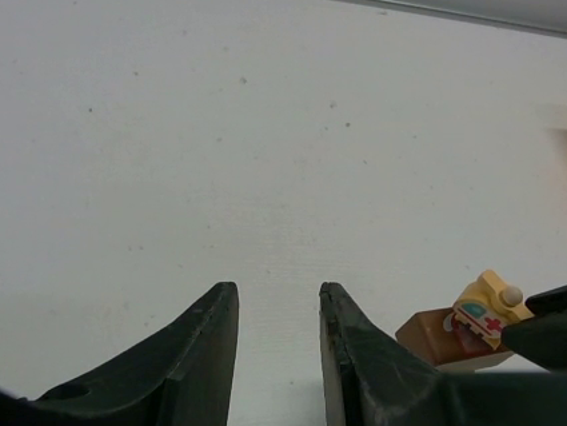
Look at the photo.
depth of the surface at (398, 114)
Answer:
Around 51.9 centimeters
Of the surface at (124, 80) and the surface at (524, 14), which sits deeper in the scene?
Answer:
The surface at (524, 14)
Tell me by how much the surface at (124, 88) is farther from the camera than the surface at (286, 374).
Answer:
Around 11.3 centimeters
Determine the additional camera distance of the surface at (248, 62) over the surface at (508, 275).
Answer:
Around 7.7 centimeters
